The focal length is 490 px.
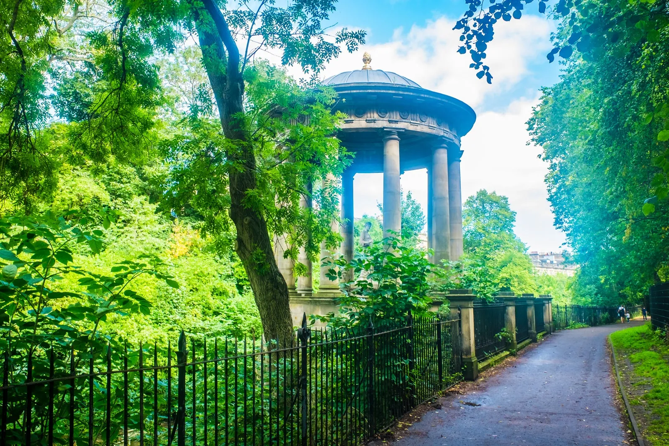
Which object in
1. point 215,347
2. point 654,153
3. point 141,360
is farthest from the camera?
point 654,153

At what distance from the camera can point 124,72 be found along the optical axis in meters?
8.92

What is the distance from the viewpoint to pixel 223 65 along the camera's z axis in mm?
8680

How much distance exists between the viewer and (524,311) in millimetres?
23062

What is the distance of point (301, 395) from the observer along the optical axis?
601 cm

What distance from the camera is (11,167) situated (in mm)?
8547

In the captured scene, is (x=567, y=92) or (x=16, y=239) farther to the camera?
(x=567, y=92)

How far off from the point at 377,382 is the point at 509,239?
46.1m

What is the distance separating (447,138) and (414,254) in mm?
14096

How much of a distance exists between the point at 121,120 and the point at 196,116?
1792 mm

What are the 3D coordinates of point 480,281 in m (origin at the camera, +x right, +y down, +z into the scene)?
(4.45, 1.78, 14.98)

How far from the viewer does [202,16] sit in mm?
7500

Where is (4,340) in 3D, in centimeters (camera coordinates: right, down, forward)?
(-229, 82, 341)

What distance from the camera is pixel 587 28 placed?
4.07 metres

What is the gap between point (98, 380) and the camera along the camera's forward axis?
13.3ft

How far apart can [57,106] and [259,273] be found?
36.8 ft

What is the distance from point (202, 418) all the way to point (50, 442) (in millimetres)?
4812

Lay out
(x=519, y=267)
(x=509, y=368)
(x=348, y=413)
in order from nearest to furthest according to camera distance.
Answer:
1. (x=348, y=413)
2. (x=509, y=368)
3. (x=519, y=267)

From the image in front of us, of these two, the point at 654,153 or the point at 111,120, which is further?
the point at 654,153

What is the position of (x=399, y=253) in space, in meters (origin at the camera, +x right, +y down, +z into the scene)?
(1.33, 0.63, 10.01)

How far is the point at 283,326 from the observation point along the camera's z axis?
912 cm

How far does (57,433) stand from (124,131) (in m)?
7.40
